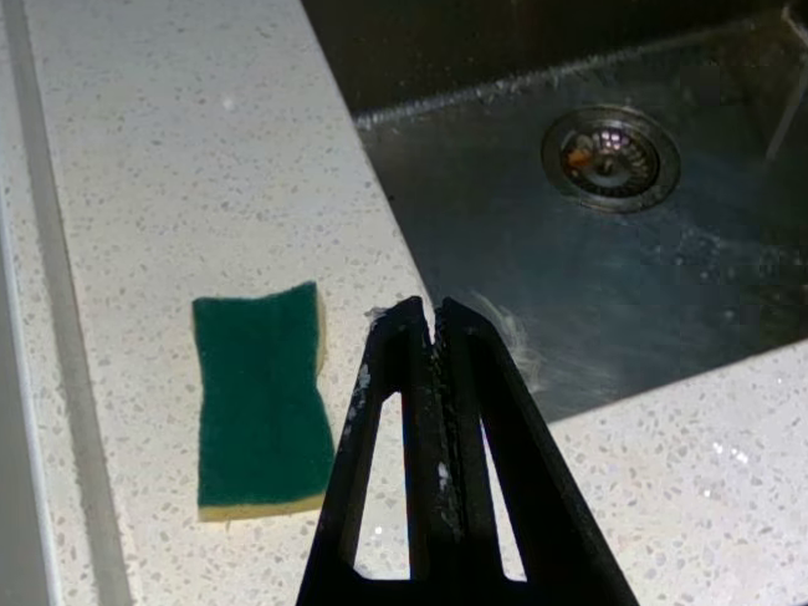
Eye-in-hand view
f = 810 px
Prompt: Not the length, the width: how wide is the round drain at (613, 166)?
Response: About 4.7in, judging by the image.

